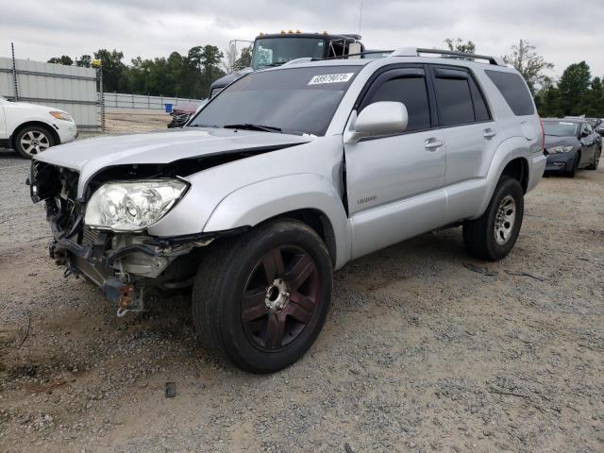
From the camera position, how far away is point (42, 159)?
2982 mm

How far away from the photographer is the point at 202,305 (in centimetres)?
242

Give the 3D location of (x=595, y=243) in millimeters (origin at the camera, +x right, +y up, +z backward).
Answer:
(3481, -196, -5695)

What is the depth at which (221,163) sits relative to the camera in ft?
8.47

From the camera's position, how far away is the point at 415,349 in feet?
10.0

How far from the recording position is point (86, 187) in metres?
2.42

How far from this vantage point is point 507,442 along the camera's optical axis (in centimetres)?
224

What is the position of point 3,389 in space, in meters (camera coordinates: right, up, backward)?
(-1.56, -0.85, -2.52)

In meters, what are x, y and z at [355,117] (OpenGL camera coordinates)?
(0.35, 0.71, -3.12)

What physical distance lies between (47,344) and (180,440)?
129 centimetres

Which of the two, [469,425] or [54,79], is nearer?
[469,425]

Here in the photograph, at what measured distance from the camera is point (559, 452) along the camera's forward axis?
7.16ft

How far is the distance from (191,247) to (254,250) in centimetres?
31

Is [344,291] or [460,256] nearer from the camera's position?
[344,291]

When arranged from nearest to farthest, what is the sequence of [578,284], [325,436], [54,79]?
[325,436]
[578,284]
[54,79]

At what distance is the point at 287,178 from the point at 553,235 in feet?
15.3

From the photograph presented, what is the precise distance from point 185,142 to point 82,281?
6.17ft

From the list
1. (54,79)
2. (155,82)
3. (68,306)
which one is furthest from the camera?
(155,82)

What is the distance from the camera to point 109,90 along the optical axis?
79.4m

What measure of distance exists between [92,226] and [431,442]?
192 cm

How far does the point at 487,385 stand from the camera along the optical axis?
267 cm

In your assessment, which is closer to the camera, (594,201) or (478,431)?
(478,431)

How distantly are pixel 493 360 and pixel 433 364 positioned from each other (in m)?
0.39
